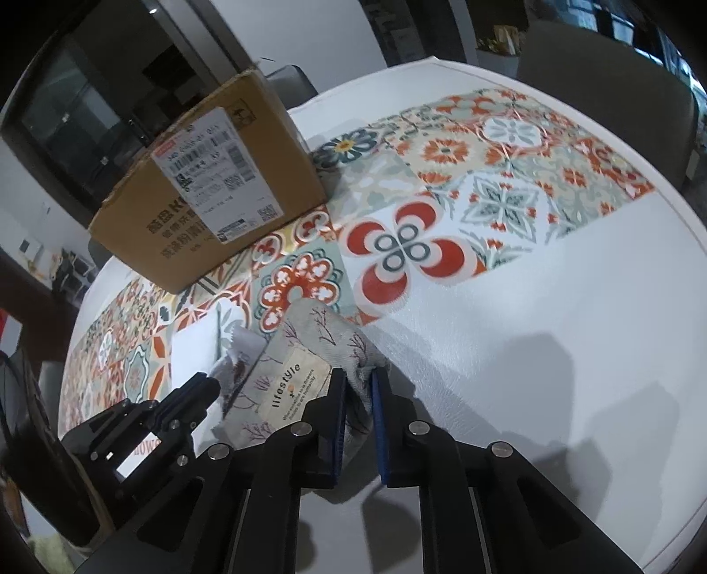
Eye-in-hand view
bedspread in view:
No.
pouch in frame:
Yes.
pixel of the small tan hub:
Small tan hub not visible.
